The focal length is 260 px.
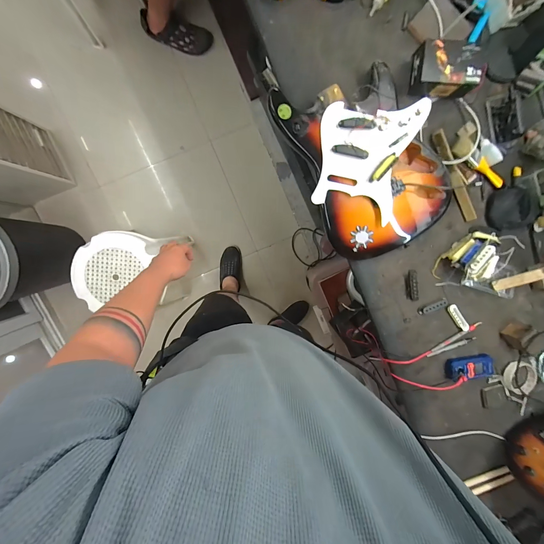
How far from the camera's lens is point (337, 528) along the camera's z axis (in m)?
0.183

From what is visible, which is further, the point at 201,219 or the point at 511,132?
the point at 201,219

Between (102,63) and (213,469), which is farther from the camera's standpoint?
(102,63)

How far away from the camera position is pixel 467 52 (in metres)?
0.543

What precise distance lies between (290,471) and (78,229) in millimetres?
1568

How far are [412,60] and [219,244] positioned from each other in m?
1.096

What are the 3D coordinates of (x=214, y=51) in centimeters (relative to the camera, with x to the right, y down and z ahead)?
(-27.2, -104.8, 124.7)

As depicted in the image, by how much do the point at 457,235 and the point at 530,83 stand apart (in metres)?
0.358

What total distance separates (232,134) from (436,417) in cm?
141.6

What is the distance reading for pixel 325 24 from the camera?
0.594 metres

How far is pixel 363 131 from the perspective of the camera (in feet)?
1.899

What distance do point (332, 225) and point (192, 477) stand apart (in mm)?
550

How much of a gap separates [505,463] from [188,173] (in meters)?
1.630

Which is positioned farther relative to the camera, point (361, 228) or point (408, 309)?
point (408, 309)

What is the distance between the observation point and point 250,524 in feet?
0.515

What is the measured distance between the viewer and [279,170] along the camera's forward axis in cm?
135.5

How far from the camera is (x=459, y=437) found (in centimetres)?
76.4

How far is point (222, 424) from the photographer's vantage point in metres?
0.207

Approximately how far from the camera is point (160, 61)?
4.139ft

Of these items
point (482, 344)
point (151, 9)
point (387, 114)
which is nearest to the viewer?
point (387, 114)

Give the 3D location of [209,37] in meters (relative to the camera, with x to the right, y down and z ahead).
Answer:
(-0.292, -1.087, 1.220)

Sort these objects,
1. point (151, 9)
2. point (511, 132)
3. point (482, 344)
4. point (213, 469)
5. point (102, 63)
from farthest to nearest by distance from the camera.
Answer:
point (102, 63) > point (151, 9) > point (482, 344) > point (511, 132) > point (213, 469)

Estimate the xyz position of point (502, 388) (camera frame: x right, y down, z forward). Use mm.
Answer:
(645, 327, 736)
